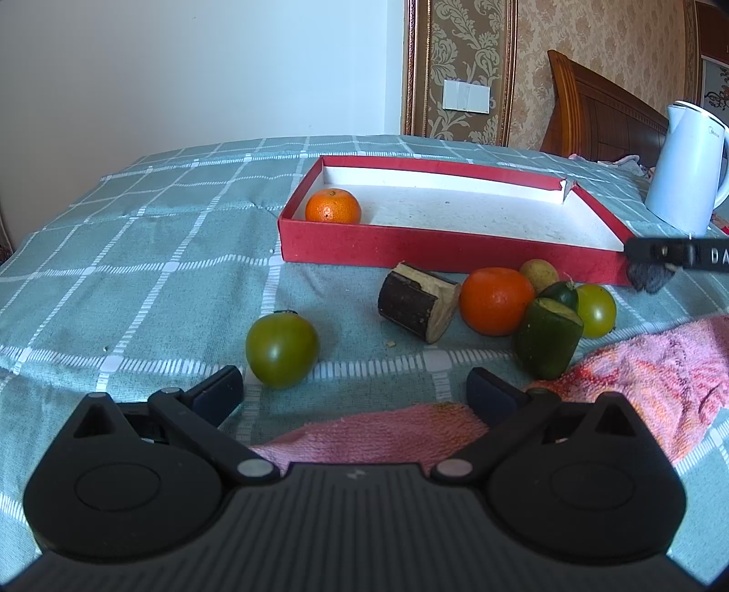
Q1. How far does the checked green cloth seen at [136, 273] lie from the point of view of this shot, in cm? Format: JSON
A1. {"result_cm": 22.8}

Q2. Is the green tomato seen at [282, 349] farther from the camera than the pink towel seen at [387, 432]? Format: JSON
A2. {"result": true}

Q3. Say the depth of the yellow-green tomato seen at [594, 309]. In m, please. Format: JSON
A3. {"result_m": 0.166}

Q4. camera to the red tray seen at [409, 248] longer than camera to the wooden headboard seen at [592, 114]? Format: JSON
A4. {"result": false}

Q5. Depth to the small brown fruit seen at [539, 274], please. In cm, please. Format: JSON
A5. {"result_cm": 19.8}

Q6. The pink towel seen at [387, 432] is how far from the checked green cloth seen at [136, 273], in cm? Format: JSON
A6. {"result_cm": 22.4}

